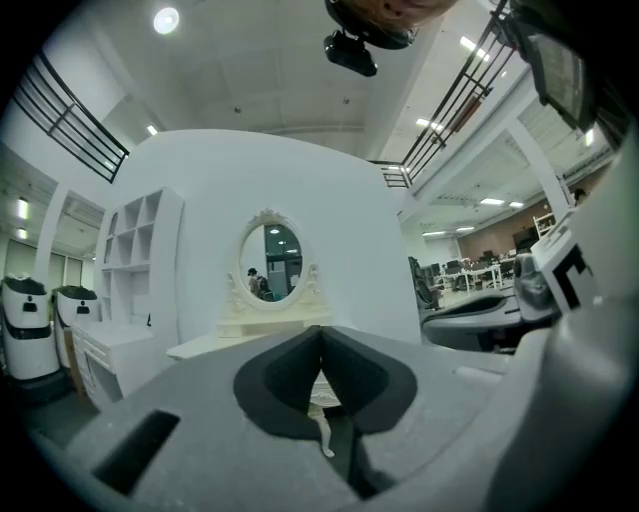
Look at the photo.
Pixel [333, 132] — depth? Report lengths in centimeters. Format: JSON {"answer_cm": 423.7}
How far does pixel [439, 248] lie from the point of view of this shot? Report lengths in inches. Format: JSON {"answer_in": 227.3}
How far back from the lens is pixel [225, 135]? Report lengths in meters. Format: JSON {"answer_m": 1.308}
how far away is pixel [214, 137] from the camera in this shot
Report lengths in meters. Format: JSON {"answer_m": 1.293}
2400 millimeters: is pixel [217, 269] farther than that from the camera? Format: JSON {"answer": false}
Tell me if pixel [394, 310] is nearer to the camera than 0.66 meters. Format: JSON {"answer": false}
